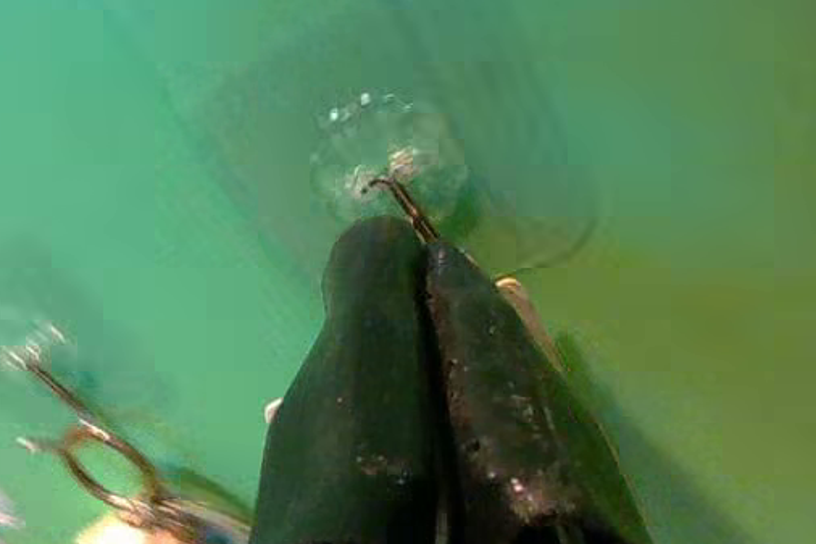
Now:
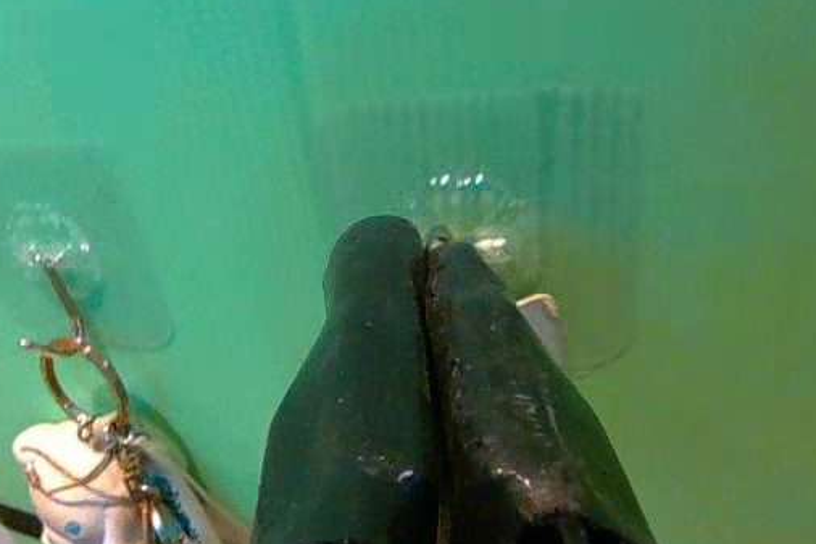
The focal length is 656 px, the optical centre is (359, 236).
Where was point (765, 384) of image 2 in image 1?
[755, 197]
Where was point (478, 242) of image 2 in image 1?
[395, 169]
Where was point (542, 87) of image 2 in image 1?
out of view
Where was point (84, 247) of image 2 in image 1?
[57, 334]
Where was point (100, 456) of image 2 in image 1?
[154, 535]
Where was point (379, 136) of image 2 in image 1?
[251, 101]
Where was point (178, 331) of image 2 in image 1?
[174, 382]
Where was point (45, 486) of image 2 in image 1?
out of view
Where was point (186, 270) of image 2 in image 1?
[151, 316]
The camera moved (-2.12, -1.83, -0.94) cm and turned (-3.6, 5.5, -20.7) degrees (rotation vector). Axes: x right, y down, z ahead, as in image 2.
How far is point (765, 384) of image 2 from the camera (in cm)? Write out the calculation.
In image 1: (755, 197)
Lens distortion: small
Corrected for the turn = (755, 197) rotated by (3.6, -5.5, 20.7) degrees = (671, 284)
Parallax in y = 284 - 384 = -100 px
Pixels from centre = 284 - 236 = 48 px
Depth = (focal length · move down - pixels from centre · move ahead) / parallax = (656 · (-1.83) - 48 · (-0.94)) / (-100) = (-1200.48 - (-45.12)) / (-100) = -1155.36 / (-100) = 11.6 cm
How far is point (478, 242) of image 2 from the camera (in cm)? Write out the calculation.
In image 1: (395, 169)
Lens distortion: small
Corrected for the turn = (395, 169) rotated by (3.6, -5.5, 20.7) degrees = (362, 134)
Parallax in x = 362 - 478 = -116 px
Pixels from centre = 362 - 359 = 3 px
Depth = (focal length · move right - pixels from centre · move ahead) / parallax = (656 · (-2.12) - 3 · (-0.94)) / (-116) = (-1390.72 - (-2.82)) / (-116) = -1387.9 / (-116) = 12.0 cm
